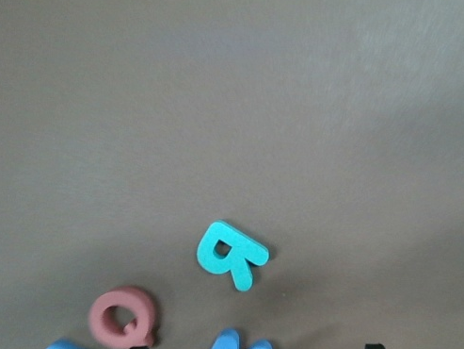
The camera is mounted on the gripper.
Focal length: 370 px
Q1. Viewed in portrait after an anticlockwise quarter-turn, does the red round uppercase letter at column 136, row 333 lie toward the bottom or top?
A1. bottom

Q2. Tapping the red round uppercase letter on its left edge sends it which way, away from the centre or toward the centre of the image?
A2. toward the centre

